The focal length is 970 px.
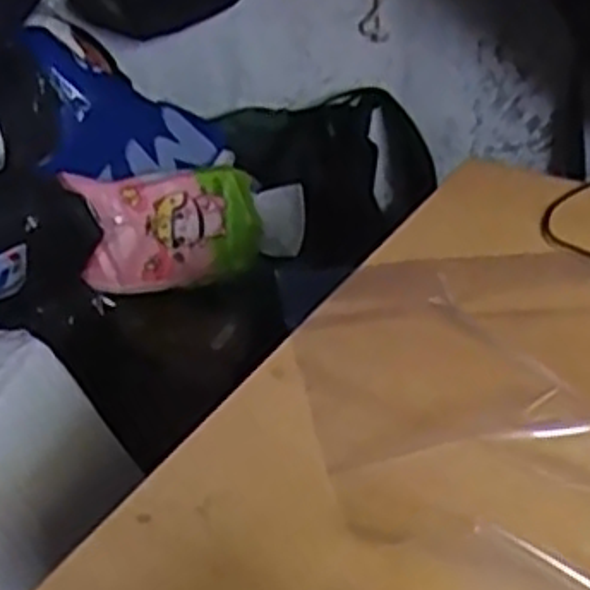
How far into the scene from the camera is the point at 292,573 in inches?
17.56

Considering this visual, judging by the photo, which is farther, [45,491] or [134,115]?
[134,115]

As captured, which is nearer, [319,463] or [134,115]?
[319,463]

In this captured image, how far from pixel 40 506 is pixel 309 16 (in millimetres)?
856

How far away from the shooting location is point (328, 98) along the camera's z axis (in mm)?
1417

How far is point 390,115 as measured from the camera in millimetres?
1387

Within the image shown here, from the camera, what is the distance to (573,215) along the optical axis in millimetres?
741

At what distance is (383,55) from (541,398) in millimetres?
881

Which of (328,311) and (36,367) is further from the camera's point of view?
(36,367)

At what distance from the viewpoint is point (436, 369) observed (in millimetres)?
575

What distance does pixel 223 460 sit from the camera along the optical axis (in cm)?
50.1

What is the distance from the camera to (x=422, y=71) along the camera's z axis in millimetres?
1340

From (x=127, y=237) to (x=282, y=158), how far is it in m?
0.315

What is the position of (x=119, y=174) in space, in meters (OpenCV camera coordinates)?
(-0.255, -0.175, 1.391)

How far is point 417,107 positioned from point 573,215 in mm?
664

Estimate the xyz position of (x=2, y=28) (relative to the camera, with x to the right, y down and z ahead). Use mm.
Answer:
(-328, -299, 1075)

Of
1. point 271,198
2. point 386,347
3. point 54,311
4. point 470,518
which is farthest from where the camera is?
point 271,198

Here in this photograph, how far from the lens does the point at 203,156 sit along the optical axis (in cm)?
144.2

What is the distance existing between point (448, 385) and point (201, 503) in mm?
167

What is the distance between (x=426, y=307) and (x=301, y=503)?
19.3cm

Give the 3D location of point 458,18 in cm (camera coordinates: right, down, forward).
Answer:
(20.6, -35.1, 126.6)

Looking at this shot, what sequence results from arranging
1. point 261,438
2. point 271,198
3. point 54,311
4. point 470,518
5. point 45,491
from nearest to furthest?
1. point 470,518
2. point 261,438
3. point 45,491
4. point 54,311
5. point 271,198

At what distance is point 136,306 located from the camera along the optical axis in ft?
4.281
